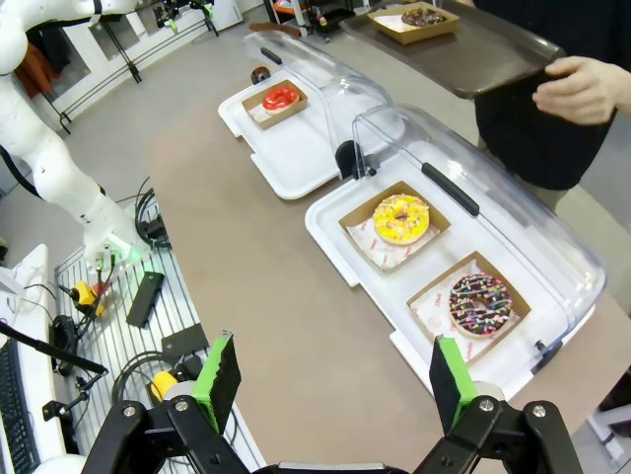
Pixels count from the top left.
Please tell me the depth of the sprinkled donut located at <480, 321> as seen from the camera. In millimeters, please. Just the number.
455
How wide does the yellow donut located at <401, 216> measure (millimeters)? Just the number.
91
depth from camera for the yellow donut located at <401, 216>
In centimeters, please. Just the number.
58.6
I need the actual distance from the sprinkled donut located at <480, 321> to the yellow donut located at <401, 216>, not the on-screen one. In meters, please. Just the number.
0.219
